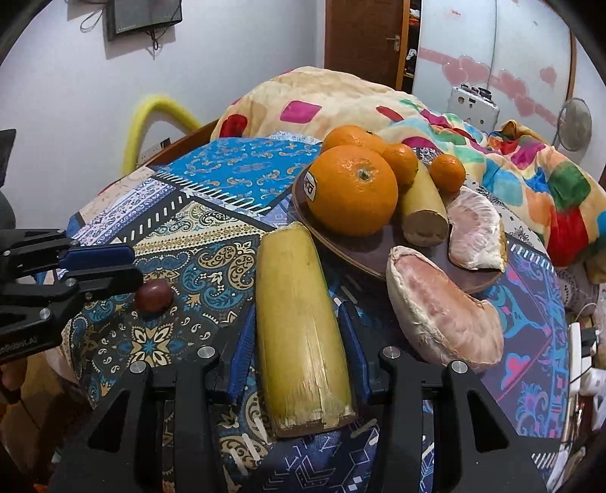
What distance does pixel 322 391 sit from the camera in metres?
0.071

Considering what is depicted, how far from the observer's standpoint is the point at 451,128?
24.77 inches

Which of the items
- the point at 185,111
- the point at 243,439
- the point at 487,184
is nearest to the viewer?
the point at 243,439

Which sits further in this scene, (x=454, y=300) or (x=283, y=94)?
(x=283, y=94)

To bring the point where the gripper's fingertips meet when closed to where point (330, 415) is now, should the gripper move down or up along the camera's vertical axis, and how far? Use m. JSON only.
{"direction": "down", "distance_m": 0.020}

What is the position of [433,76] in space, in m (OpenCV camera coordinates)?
(1.079, -1.367, 1.204)

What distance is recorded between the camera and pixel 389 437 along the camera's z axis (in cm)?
4.2

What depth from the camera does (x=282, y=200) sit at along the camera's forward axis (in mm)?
205

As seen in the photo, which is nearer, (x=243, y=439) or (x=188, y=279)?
(x=243, y=439)

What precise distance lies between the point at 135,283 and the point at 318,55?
2947mm

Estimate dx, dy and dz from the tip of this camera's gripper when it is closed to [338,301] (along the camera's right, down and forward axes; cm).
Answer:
(2.4, -0.7, 0.6)

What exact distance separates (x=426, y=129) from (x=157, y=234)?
54.4 cm

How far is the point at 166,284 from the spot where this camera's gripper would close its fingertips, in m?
0.084

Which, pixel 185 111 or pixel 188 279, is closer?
pixel 188 279

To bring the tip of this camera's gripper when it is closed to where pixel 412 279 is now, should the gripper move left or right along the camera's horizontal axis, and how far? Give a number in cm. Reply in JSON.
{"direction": "right", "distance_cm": 5.3}

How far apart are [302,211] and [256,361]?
0.100 meters

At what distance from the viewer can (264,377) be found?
8.5cm

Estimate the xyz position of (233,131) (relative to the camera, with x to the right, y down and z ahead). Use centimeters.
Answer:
(-17.8, -34.4, 59.4)

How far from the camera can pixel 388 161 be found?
0.499ft

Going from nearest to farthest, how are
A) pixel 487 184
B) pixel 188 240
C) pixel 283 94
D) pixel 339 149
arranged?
pixel 339 149 < pixel 188 240 < pixel 487 184 < pixel 283 94

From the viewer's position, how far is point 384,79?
184.3 centimetres

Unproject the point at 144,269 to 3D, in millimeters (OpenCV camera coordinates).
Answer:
(-114, 13, 149)

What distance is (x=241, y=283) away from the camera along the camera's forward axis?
14.5 cm

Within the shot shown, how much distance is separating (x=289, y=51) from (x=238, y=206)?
89.82 inches

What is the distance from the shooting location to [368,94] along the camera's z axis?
2.121 feet

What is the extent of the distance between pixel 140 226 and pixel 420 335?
231mm

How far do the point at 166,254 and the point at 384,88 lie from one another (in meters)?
0.962
